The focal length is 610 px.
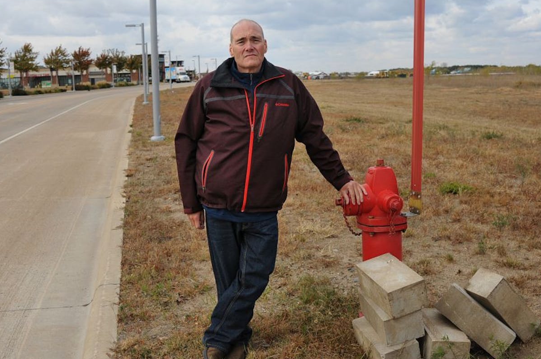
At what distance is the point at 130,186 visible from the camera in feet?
30.7

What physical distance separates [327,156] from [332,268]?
1.90m

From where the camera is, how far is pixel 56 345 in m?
4.23

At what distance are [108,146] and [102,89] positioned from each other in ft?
203

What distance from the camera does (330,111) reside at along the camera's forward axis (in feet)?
82.3

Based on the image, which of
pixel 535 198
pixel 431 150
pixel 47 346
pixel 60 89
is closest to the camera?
pixel 47 346

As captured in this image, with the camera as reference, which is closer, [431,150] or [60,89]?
[431,150]

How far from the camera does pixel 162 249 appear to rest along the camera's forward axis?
234 inches

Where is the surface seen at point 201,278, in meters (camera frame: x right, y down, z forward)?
(-0.59, 0.84, 5.23)

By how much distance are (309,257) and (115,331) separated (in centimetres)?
205

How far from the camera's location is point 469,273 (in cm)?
516

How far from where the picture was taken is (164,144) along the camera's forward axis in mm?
14676

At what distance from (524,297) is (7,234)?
545cm

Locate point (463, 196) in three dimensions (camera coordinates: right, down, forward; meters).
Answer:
(2.50, 0.21, 7.89)

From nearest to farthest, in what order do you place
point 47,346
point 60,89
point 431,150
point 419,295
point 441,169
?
1. point 419,295
2. point 47,346
3. point 441,169
4. point 431,150
5. point 60,89

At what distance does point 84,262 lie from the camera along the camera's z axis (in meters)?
6.05

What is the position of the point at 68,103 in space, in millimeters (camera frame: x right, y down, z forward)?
(-11482, -4321, 35253)

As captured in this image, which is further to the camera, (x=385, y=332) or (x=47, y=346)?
(x=47, y=346)

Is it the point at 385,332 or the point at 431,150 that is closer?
the point at 385,332

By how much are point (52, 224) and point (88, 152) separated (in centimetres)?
671

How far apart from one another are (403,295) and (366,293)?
0.37 m

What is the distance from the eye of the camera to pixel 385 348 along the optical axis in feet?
11.1

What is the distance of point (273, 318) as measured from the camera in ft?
13.9
